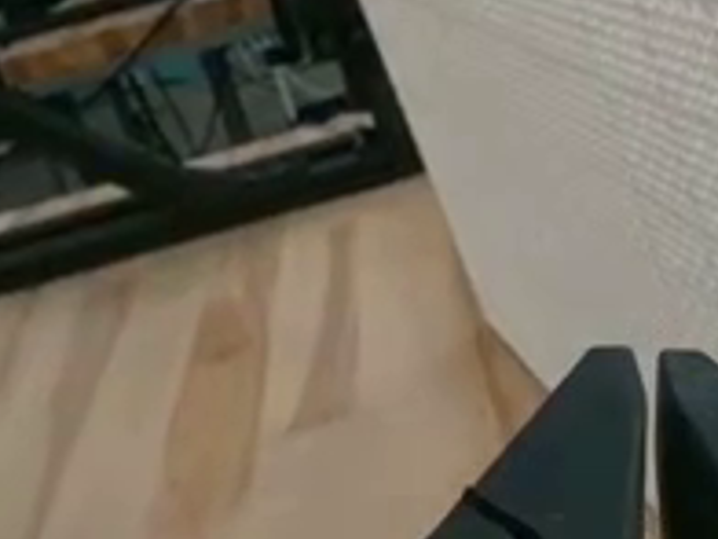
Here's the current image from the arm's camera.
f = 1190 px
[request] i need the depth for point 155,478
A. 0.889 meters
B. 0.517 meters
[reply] B.
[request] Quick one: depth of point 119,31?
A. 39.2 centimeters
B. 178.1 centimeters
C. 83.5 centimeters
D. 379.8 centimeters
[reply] B.
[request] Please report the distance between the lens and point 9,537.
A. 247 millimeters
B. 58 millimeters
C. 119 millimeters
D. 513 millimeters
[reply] D.
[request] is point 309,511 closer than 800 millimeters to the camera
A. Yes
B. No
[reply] A.
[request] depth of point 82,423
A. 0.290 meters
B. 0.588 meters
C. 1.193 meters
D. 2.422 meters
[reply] B.
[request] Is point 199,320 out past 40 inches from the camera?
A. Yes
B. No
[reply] B.
